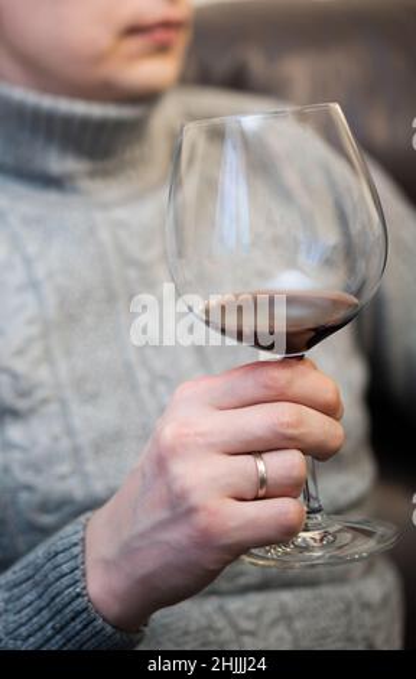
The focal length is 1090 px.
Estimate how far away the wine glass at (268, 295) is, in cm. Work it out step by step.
Edge pixels: (259, 113), (321, 564)
True size ≈ 29.8 cm
Size in pixels = √((321 − 259)² + (564 − 113)²) = 455 px
Distance from the camera = focal length × true size / size in pixels = 1090 × 29.8 / 455 = 71.4 cm
